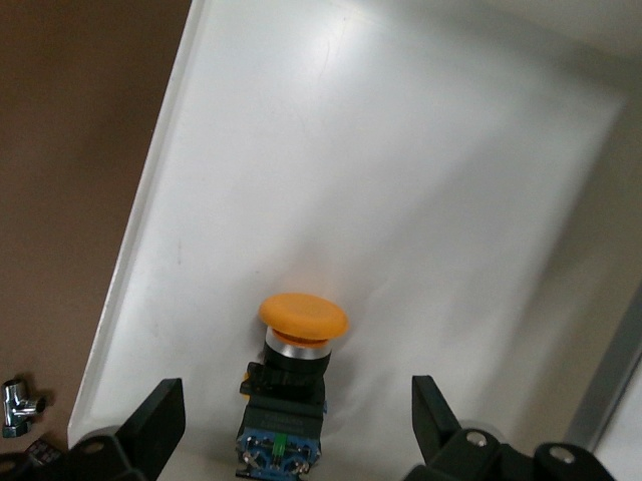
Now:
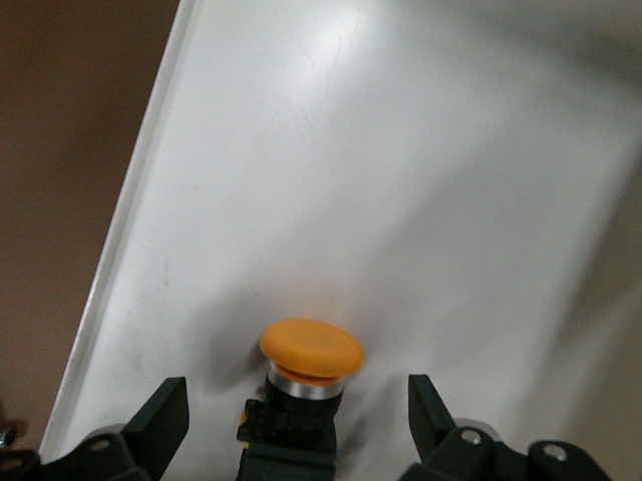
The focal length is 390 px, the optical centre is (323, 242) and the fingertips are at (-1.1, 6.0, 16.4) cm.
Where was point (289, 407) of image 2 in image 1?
[283, 365]
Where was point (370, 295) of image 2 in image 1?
[358, 273]
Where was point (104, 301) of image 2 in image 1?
[126, 277]
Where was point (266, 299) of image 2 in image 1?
[265, 275]
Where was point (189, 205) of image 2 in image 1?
[198, 194]
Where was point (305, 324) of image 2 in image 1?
[299, 297]
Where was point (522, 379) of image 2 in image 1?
[492, 348]
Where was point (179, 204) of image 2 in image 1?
[189, 193]
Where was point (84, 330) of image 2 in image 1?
[110, 301]
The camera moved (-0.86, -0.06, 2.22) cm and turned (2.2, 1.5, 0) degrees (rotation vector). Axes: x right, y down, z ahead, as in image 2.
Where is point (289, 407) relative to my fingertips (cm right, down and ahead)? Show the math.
In image 1: (283, 365)
Lens distortion: small
Without the rotation = (283, 365) rotated by (-2.2, -1.5, 0) degrees = (272, 382)
Shift in y = 382 − 407 = -25 px
Pixels from centre = 382 − 242 = 140 px
Depth = (focal length × move down − pixels from centre × move ahead) ÷ shift = (390 × (-0.06) − 140 × 2.22) ÷ (-25) = (-23.4 − 310.8) ÷ (-25) = -334.2 ÷ (-25) = 13.4 cm
Right of the camera = (x − centre x) × depth ÷ focal length = (289 − 323) × 13.4 ÷ 390 = -1.2 cm
Down from the camera = (y − centre y) × depth ÷ focal length = (407 − 242) × 13.4 ÷ 390 = 5.7 cm
From the fingertips = (right, down, depth) − fingertips = (-1.2, 5.7, 13.4) − (-1.1, 6.0, 16.4) = (-0.1, -0.3, -3.0) cm
Would closing now pinch that exact spot? maybe
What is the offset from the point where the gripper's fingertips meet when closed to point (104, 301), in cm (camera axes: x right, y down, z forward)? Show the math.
In image 1: (126, 277)
Lens distortion: small
Without the rotation = (126, 277) rotated by (-2.2, -1.5, 0) degrees = (112, 293)
Shift in x = 112 − 104 = 8 px, too small to triangulate
Depth by eye ≈ 15.3 cm
Right of the camera = (x − centre x) × depth ÷ focal length = (104 − 323) × 15.3 ÷ 390 = -8.6 cm
Down from the camera = (y − centre y) × depth ÷ focal length = (301 − 242) × 15.3 ÷ 390 = 2.3 cm
From the fingertips = (right, down, depth) − fingertips = (-8.6, 2.3, 15.3) − (-1.1, 6.0, 16.4) = (-7.5, -3.7, -1.1) cm
Would closing now pinch that exact spot? no
